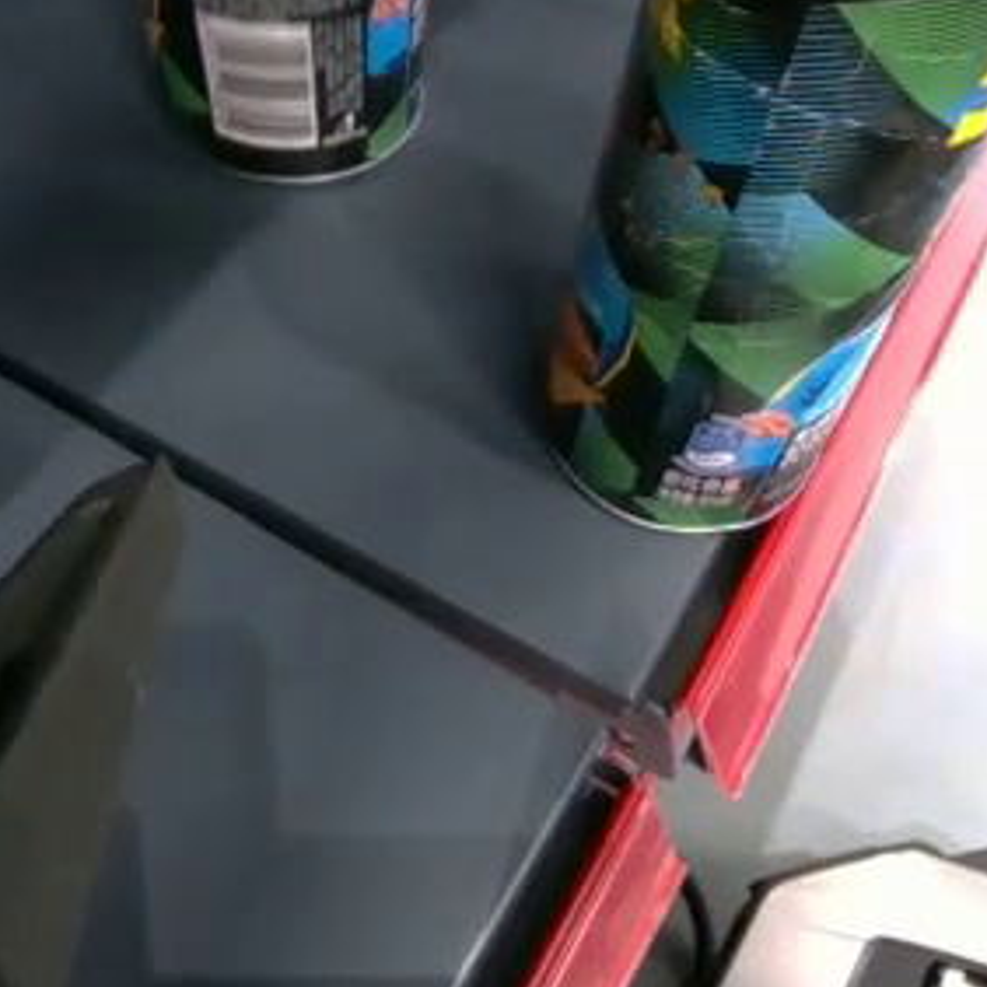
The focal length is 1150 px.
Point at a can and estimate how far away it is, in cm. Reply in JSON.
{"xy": [845, 22], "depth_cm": 14.6}
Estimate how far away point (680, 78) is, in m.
0.166
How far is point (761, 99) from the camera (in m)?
0.159
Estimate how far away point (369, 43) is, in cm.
26.3
